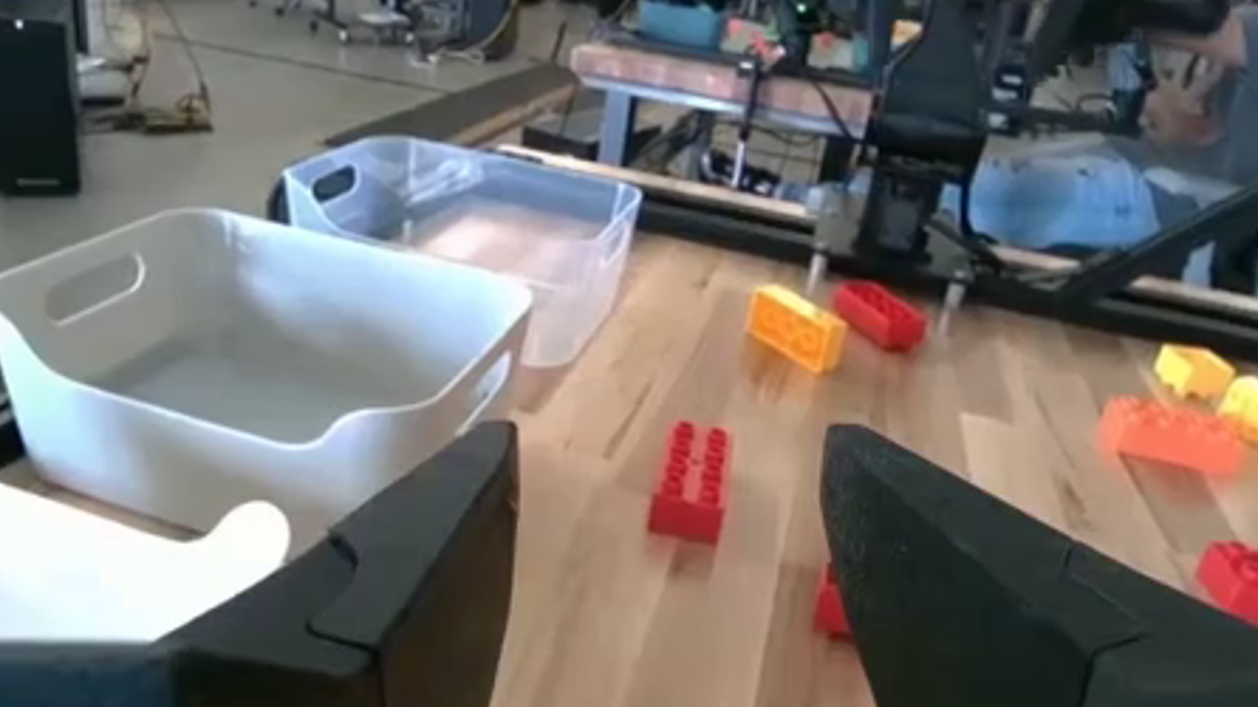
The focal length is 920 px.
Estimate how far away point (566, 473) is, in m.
0.430
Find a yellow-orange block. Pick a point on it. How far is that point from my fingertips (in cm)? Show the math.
Where the fingertips would meet: at (688, 472), depth ≈ 11.0 cm
Yellow-orange block: at (795, 326), depth ≈ 58.2 cm
Forward = object depth - fingertip depth = 58.2 - 11.0 = 47.2 cm
Right of the fingertips ≈ 11.2 cm
Down from the fingertips ≈ -1.0 cm
Total distance = sqrt(forward^2 + right^2 + down^2) = sqrt(47.2^2 + 11.2^2 + (-1.0)^2) = 48.5 cm
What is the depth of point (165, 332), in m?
0.457
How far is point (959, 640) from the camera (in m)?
0.077
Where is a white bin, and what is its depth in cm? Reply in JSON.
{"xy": [247, 360], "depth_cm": 47.3}
